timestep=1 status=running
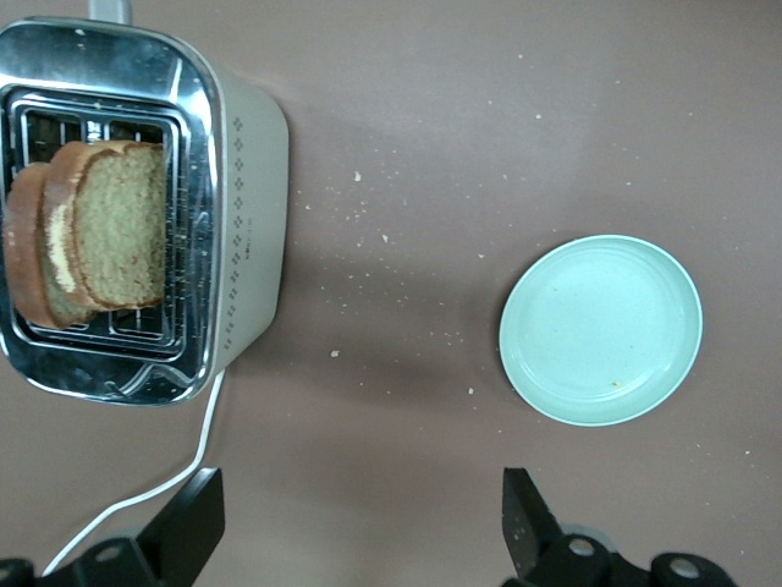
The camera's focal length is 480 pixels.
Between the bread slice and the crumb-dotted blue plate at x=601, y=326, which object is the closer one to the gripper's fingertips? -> bread slice
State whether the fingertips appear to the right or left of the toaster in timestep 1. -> right
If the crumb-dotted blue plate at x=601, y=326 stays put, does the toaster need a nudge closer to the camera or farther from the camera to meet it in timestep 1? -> farther
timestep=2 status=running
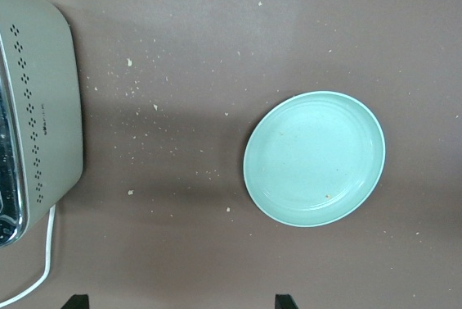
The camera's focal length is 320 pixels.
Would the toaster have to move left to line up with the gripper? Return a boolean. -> false
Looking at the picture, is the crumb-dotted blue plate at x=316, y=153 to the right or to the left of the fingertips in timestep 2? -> right
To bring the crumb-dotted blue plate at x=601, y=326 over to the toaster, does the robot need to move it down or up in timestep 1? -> up
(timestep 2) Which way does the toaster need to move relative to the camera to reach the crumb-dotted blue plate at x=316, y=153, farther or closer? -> farther
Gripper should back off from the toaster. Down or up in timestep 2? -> down
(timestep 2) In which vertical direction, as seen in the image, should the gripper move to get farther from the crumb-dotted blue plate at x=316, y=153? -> down
